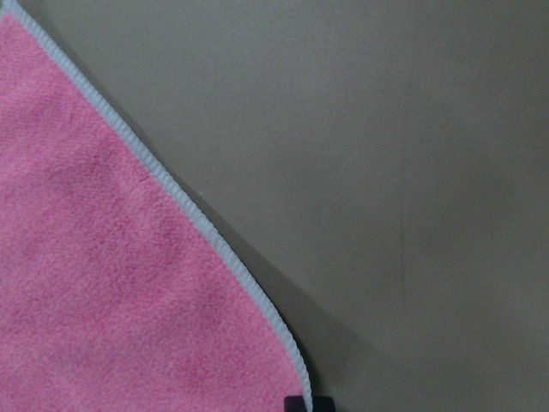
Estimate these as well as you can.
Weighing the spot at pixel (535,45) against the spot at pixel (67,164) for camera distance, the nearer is the spot at pixel (535,45).
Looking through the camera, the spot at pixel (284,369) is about 16 centimetres away.
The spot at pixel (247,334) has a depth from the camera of 17 centimetres.
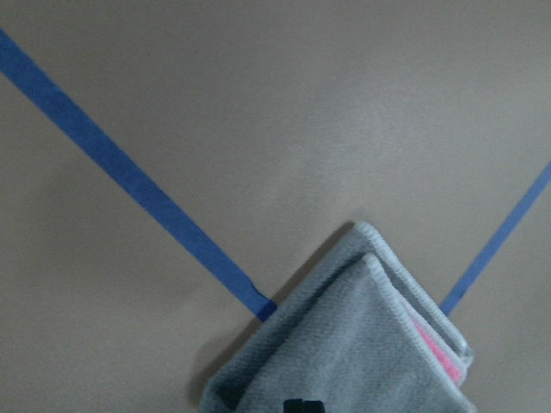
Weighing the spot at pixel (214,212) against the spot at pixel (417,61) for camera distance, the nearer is the spot at pixel (214,212).
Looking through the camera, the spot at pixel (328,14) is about 18 centimetres away.
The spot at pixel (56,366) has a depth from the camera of 15 centimetres.
